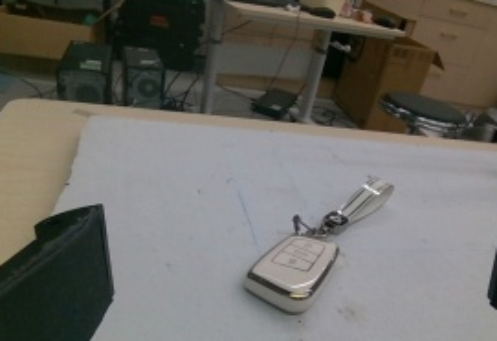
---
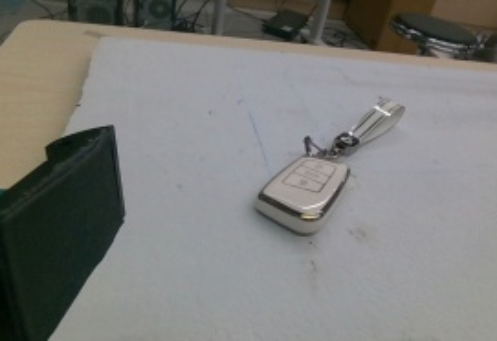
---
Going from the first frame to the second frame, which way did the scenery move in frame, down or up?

Up

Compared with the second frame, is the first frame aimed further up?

Yes

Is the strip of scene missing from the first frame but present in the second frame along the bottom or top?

Bottom

